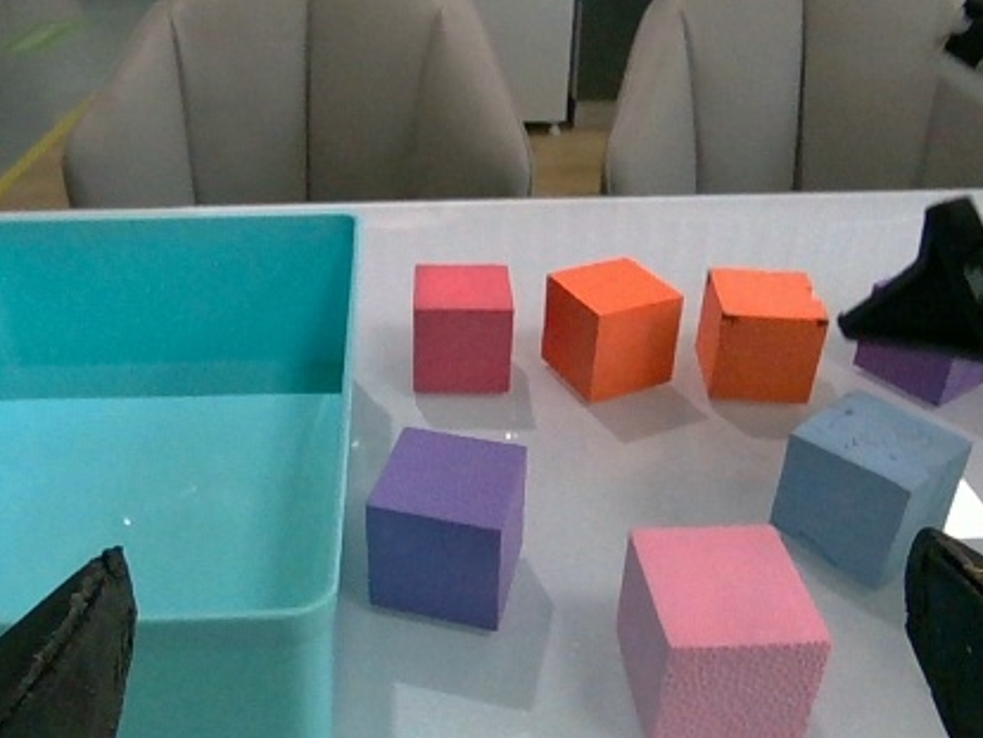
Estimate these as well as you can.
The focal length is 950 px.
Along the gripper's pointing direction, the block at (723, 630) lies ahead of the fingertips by 16.1 centimeters.
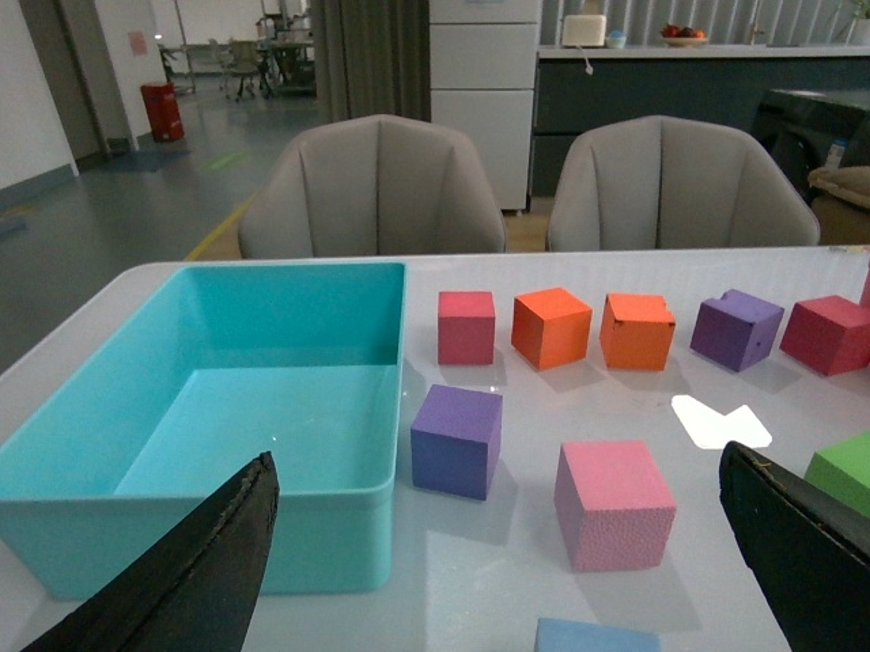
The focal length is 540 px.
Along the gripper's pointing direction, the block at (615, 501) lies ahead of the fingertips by 15.9 centimeters.
